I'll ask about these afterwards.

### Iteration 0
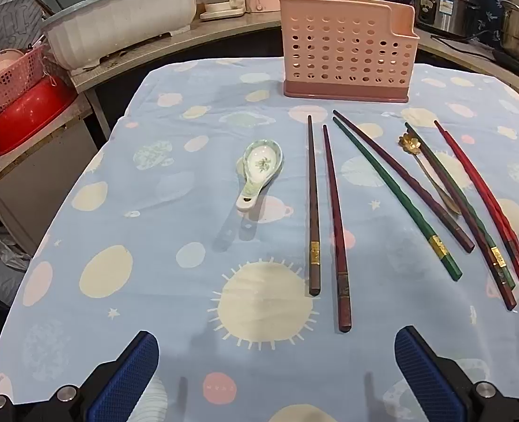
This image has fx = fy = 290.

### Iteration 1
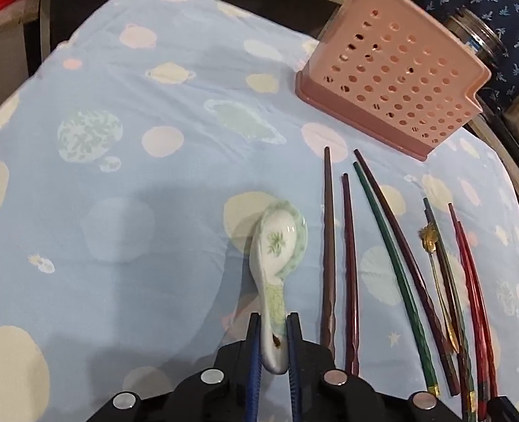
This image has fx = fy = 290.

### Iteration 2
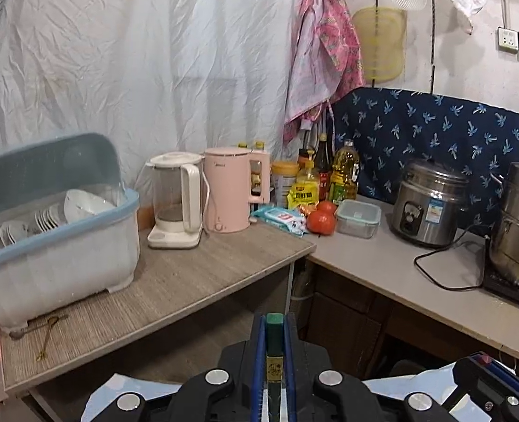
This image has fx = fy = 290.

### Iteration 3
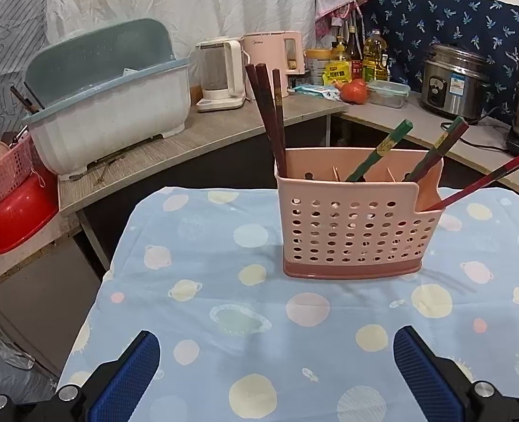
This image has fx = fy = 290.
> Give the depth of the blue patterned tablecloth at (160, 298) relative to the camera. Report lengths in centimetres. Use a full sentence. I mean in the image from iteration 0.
The blue patterned tablecloth at (160, 298) lies at roughly 19.3 centimeters from the camera.
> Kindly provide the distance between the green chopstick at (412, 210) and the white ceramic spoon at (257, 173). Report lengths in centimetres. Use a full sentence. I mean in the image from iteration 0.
The segment joining the green chopstick at (412, 210) and the white ceramic spoon at (257, 173) has a length of 14.6 centimeters.
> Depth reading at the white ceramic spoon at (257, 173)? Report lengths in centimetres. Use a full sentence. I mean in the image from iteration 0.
Measured from the camera, the white ceramic spoon at (257, 173) is 27.5 centimeters away.
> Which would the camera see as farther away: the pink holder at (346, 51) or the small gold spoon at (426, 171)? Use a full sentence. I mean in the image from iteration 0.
From the camera's viewpoint, the farther of the pink holder at (346, 51) and the small gold spoon at (426, 171) is the pink holder.
